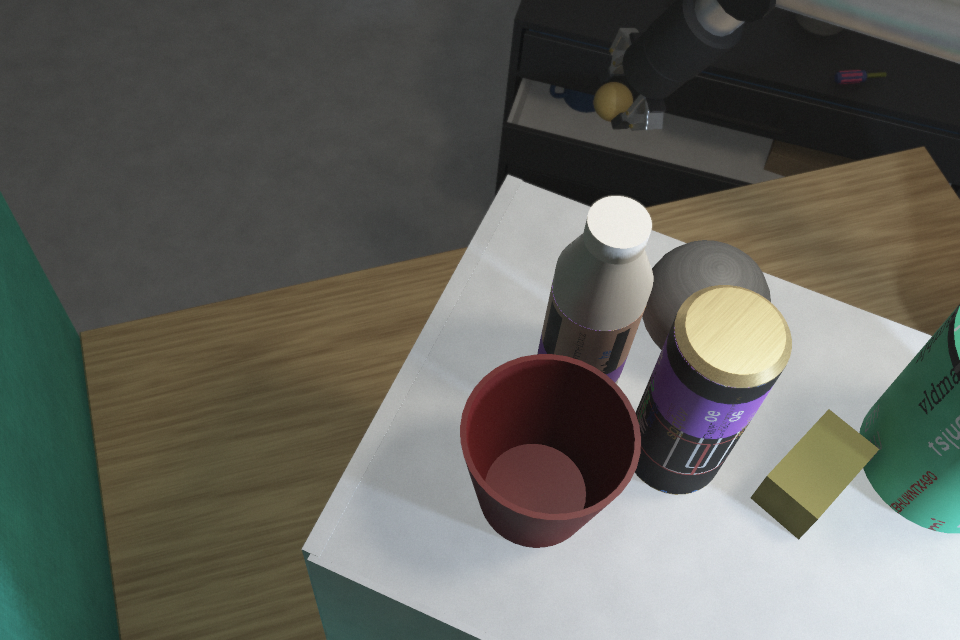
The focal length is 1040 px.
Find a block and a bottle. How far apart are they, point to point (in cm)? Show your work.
Block: at (813, 473), depth: about 54.2 cm
Bottle: at (601, 288), depth: about 49.5 cm
Gap across the image: about 15.0 cm
Depth gap = 54.2 - 49.5 = 4.7 cm
Straight-line distance = sqrt(gap across the image^2 + depth gap^2) = sqrt(15.0^2 + 4.7^2) = 15.7 cm
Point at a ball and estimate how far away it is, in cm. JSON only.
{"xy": [612, 100], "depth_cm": 111.7}
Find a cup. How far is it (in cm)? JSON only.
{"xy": [547, 446], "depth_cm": 57.1}
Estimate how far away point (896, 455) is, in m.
0.537
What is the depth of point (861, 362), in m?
0.615
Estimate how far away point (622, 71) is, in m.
1.121
